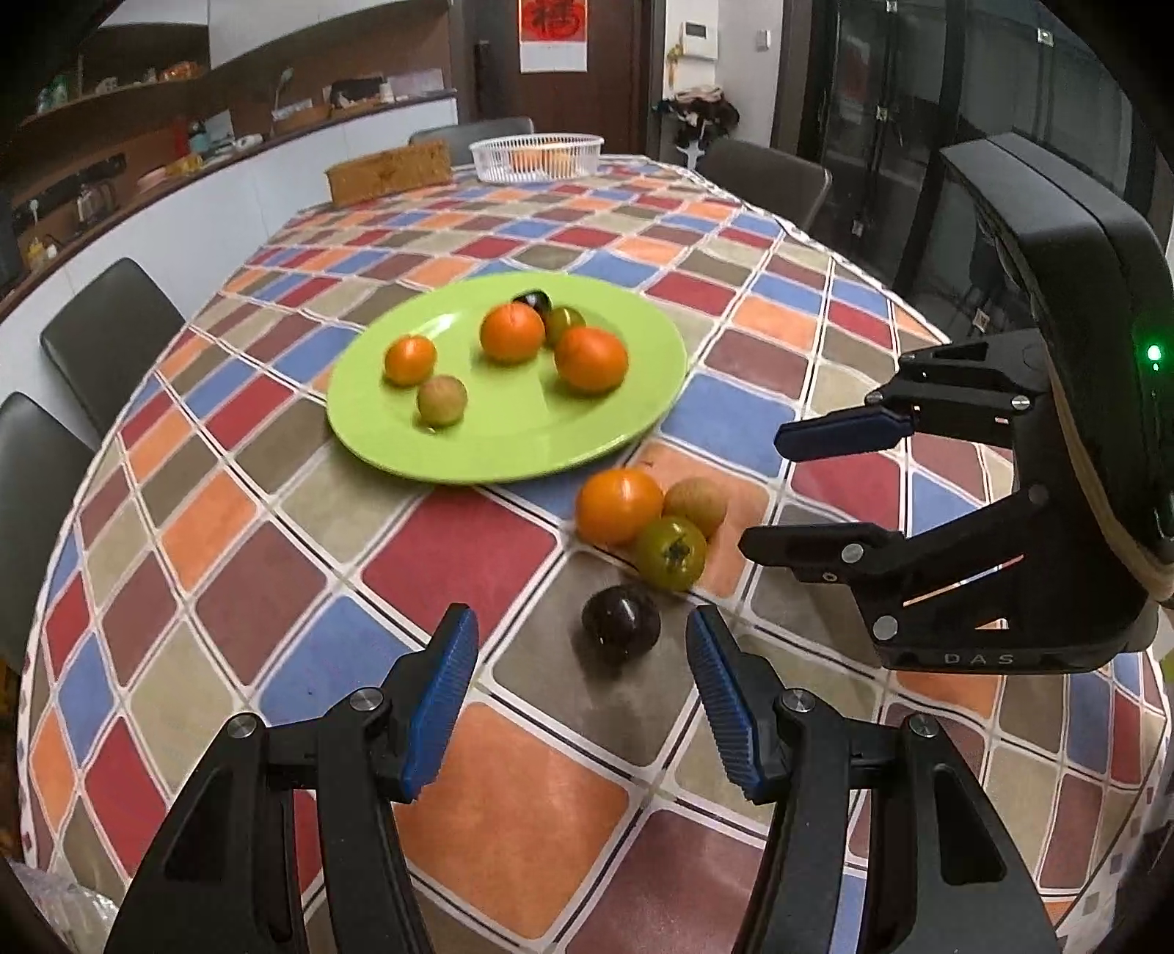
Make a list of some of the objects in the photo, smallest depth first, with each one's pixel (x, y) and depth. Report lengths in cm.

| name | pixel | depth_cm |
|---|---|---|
| green tomato | [671, 552] | 16.5 |
| brown round fruit | [700, 500] | 18.3 |
| brown round fruit | [442, 401] | 22.0 |
| green oval plate | [521, 422] | 23.8 |
| green tomato | [559, 319] | 26.8 |
| black chair | [793, 188] | 53.4 |
| white plastic basket | [533, 158] | 61.3 |
| brown woven basket | [403, 169] | 66.5 |
| black chair | [459, 138] | 90.6 |

